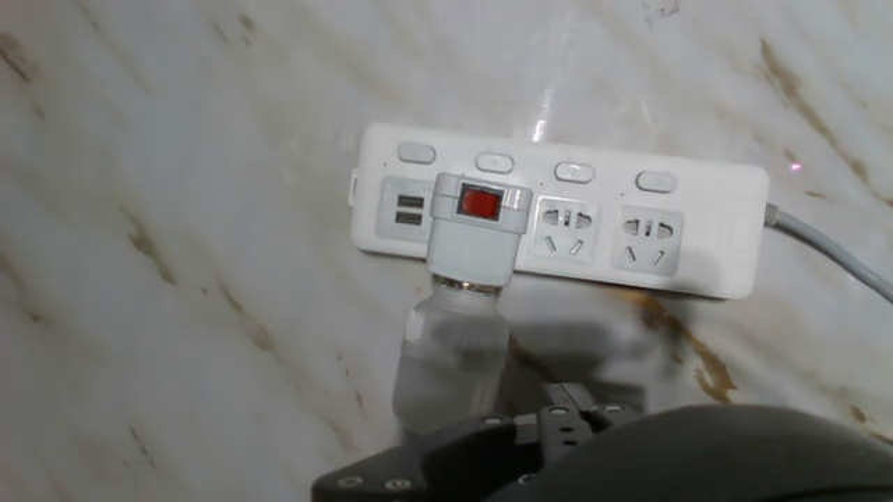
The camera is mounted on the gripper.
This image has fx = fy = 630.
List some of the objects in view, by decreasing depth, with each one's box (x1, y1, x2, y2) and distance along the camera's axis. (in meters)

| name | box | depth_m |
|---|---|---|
| white power strip | [349, 124, 769, 298] | 0.328 |
| white plug-in lamp socket | [427, 173, 532, 287] | 0.271 |

